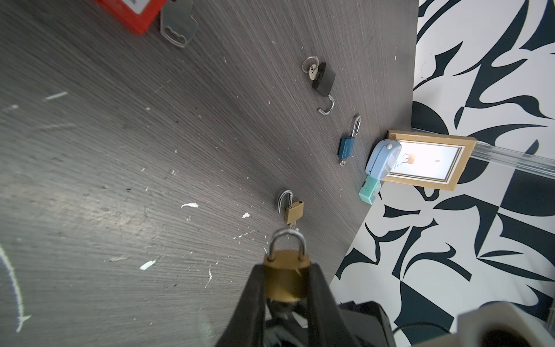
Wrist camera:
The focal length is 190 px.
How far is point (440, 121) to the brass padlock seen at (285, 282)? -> 81.1 centimeters
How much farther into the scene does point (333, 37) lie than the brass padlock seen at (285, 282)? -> 16.6 centimeters
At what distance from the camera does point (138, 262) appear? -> 17.1 centimeters
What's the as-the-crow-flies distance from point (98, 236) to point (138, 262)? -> 4.2 centimeters
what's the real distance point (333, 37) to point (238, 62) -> 14.8 centimeters
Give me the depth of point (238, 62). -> 17.5 centimeters
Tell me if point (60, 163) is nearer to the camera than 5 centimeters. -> Nope
